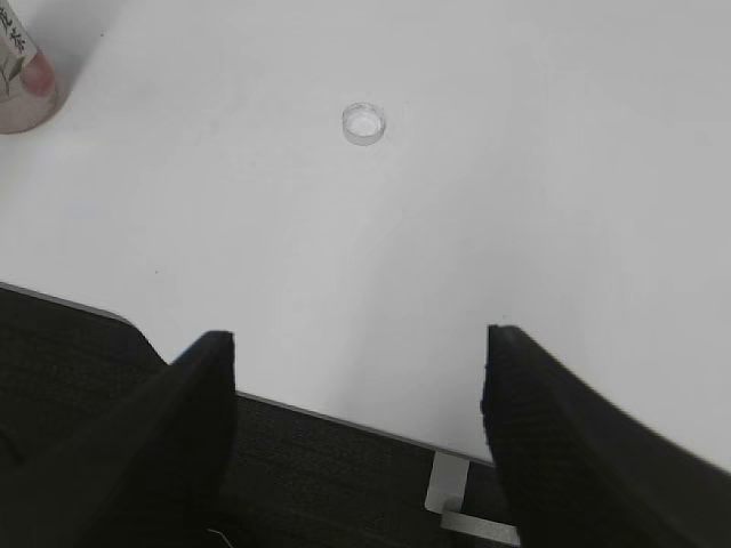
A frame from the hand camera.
[request] What's the end-effector-frame vertical offset between the gripper's line and the bottle at (29, 94)? I need it in cm.
[reply] Approximately 1.4 cm up.
[request] sideways offset the bottle at (29, 94) vs gripper
I need it in cm.
[reply] Roughly 21.8 cm left.
[request] I want to know how far the bottle at (29, 94) is from the camera. I need it in cm.
[reply] Its depth is about 37.9 cm.
